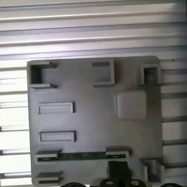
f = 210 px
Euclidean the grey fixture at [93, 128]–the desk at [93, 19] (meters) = 0.18
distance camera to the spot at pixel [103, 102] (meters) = 0.33
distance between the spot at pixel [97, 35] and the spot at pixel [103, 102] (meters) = 0.11
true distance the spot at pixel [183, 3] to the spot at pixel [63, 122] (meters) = 0.28
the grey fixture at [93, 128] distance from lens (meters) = 0.33
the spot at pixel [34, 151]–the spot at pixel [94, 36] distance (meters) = 0.22
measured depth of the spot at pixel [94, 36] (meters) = 0.35
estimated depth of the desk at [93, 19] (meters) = 0.35
